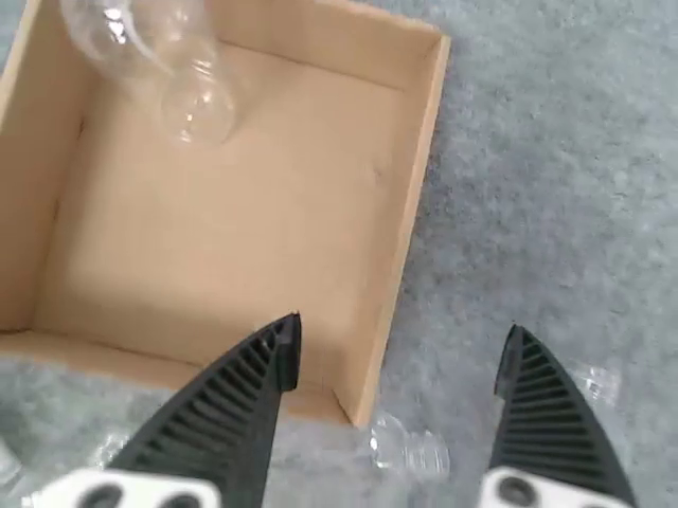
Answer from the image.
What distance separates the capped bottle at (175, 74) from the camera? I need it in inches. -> 9.1 inches
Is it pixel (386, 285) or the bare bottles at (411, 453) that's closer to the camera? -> pixel (386, 285)
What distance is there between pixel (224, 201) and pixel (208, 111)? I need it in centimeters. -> 4.6 centimeters
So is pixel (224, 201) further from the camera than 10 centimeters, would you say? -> yes
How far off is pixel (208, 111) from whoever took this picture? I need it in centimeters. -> 23.8 centimeters
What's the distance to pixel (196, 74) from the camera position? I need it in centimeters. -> 23.4 centimeters
